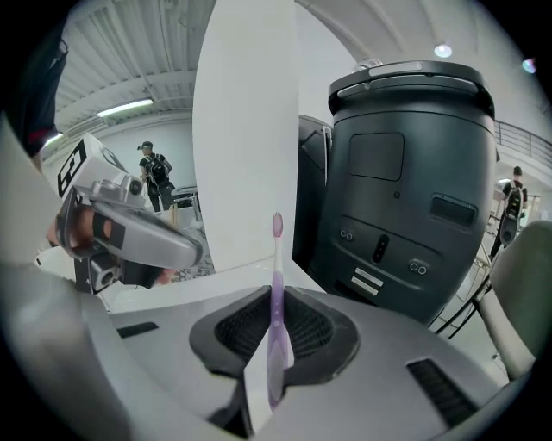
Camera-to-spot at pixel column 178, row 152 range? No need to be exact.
About 2592 mm.
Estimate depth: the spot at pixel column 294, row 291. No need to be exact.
About 96 mm.
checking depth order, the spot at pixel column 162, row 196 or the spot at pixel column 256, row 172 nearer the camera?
The spot at pixel column 256, row 172.
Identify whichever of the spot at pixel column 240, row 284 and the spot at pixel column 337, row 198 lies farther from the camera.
The spot at pixel column 337, row 198.
